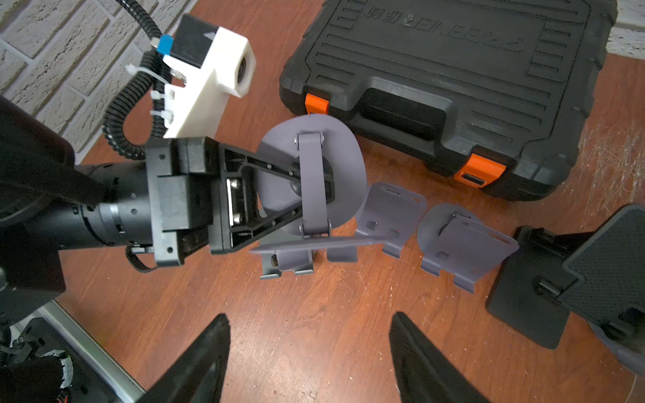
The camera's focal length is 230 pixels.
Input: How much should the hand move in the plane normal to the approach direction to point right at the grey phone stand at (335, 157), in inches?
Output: right: 0.6, up: 1.5
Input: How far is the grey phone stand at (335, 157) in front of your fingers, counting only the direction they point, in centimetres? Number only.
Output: 9.9
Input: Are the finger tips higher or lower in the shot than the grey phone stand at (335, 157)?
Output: lower
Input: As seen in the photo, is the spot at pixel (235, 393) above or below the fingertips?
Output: below
